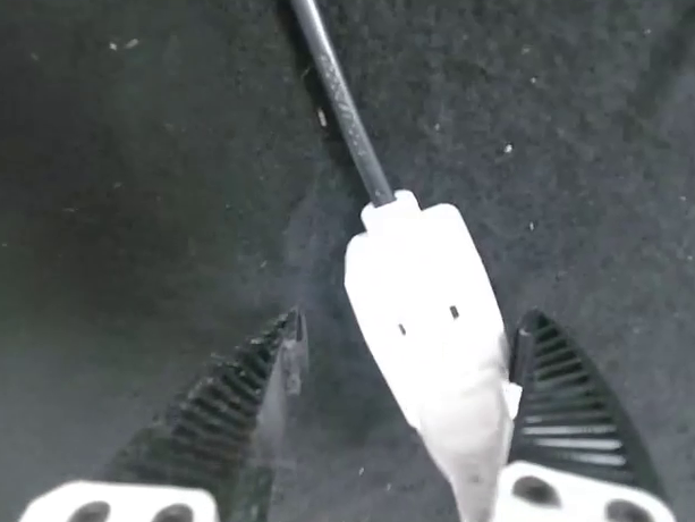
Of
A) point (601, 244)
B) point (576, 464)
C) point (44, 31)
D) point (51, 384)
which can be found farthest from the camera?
point (51, 384)

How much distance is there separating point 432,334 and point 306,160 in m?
0.047

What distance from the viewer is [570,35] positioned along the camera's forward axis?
10.0 cm

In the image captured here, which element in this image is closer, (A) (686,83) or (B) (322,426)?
(A) (686,83)

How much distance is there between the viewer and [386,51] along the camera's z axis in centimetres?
10.2

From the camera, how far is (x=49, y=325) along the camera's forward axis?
136 millimetres

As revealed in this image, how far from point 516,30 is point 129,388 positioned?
0.133m

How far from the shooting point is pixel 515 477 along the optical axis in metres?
0.078

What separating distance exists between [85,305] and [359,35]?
0.312ft

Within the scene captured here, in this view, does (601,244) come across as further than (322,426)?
No

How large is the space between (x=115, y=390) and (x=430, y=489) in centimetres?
10.1

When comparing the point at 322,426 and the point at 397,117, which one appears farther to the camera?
the point at 322,426

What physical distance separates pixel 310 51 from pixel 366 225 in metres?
0.038

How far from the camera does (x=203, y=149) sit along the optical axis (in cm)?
11.2

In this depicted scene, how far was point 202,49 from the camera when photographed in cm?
10.3

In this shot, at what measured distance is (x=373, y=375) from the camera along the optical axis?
0.468 feet

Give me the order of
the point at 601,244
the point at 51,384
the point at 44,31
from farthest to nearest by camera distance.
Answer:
the point at 51,384 → the point at 601,244 → the point at 44,31

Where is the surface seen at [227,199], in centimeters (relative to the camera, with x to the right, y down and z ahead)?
(-2.8, -1.4, 11.8)

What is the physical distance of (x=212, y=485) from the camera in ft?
0.260

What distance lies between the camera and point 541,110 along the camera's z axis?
107 mm

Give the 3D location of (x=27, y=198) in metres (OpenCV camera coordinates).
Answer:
(-0.074, -0.015, 0.119)

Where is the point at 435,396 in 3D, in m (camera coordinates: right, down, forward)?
(0.019, 0.029, 0.112)

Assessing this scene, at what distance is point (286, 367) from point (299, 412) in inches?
1.49
